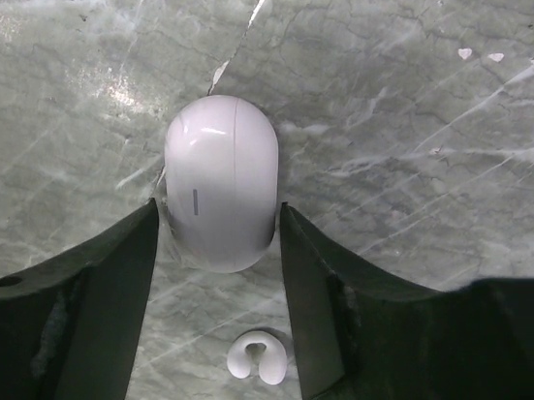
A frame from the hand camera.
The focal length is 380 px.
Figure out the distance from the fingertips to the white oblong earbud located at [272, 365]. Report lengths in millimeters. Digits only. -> 79
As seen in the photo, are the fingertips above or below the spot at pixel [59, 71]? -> below
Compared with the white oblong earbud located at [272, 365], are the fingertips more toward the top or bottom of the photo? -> top
